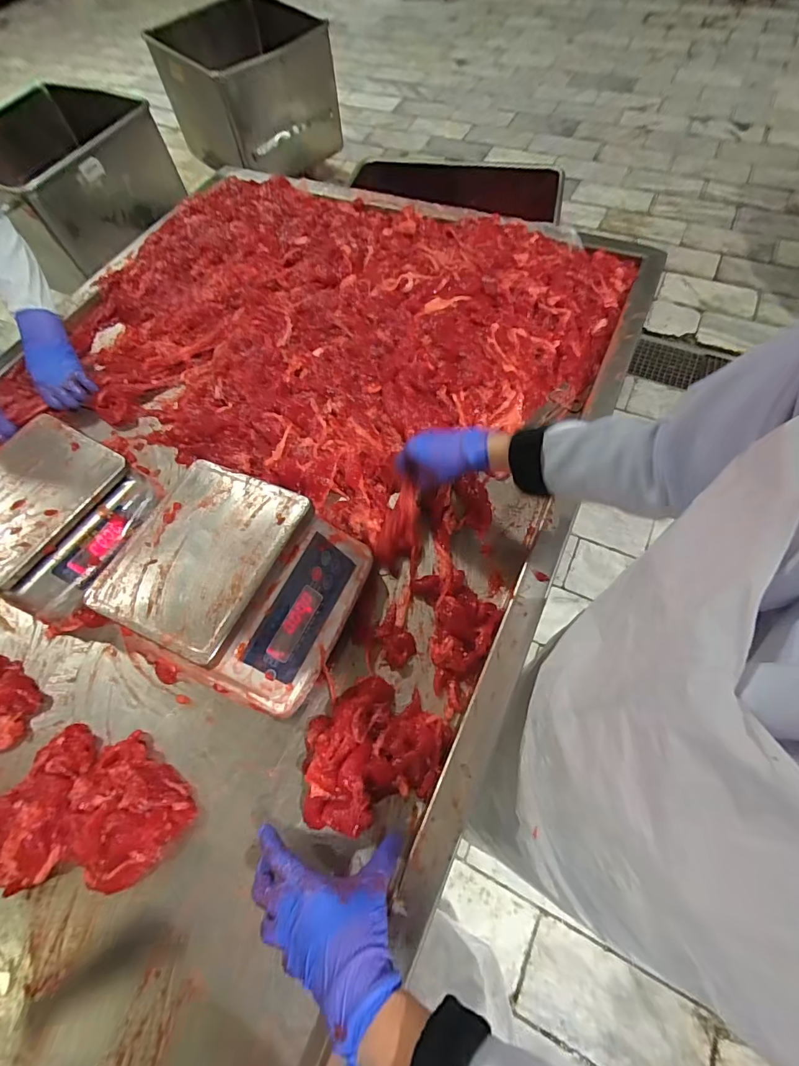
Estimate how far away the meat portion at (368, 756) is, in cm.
48.5
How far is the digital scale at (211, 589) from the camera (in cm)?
53.4
